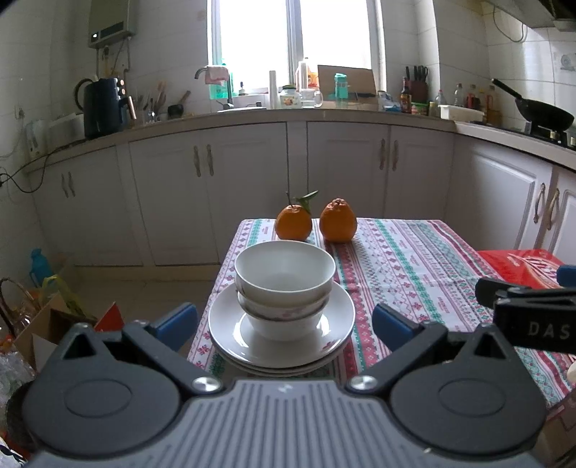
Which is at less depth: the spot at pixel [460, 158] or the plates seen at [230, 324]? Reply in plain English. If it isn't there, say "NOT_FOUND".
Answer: It's the plates seen at [230, 324].
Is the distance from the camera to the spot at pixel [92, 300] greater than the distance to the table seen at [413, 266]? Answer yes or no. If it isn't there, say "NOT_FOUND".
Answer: Yes.
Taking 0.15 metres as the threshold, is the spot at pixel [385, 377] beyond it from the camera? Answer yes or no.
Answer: No.
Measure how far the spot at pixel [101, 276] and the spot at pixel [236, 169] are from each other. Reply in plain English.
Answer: Looks like 1.103 metres.
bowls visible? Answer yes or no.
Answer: Yes.
